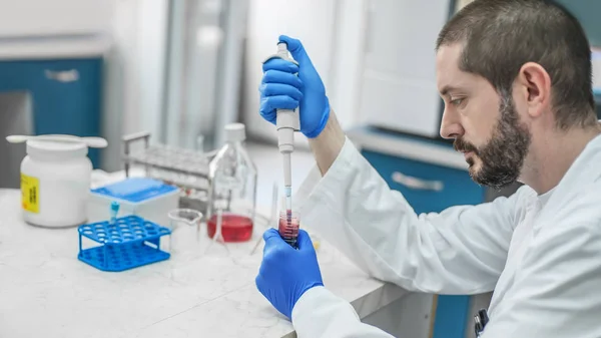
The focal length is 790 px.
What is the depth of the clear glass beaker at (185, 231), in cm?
155.9
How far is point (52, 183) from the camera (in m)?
1.544
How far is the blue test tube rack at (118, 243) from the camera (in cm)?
142.5
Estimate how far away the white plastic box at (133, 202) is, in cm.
157.6
